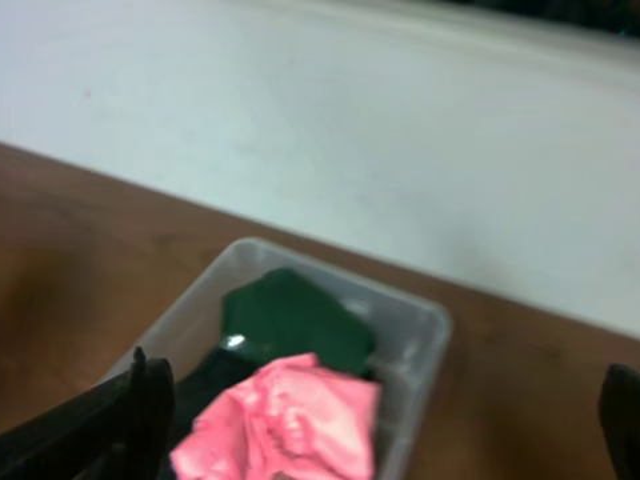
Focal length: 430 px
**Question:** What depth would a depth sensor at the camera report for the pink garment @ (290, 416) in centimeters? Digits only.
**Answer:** 39.2

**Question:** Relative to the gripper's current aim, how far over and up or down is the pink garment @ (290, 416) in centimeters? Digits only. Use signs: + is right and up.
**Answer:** (-8.8, -24.0)

